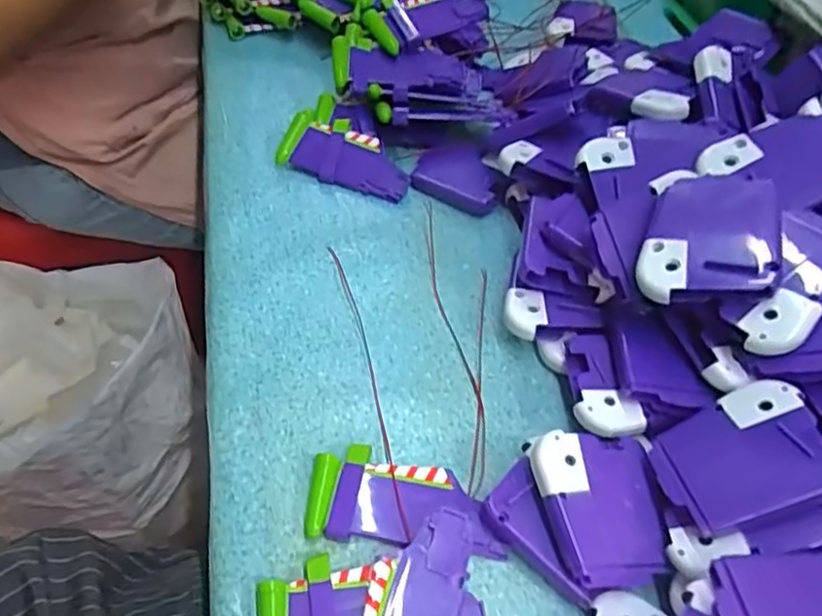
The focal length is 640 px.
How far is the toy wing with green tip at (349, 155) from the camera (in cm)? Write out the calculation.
Opposite edges: (278, 148), (407, 184)
Physical size ≈ 8.8 cm
Size in the image = sqrt((407 - 278)^2 + (184 - 148)^2) = 134 px
Distance = focal length * physical size / size in the image = 640 * 8.8 / 134 = 42.0 cm
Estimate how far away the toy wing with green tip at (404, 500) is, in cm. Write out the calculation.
Opposite edges: (303, 526), (502, 546)
Physical size ≈ 9.0 cm
Size in the image = sqrt((502 - 303)^2 + (546 - 526)^2) = 200 px
Distance = focal length * physical size / size in the image = 640 * 9.0 / 200 = 28.8 cm
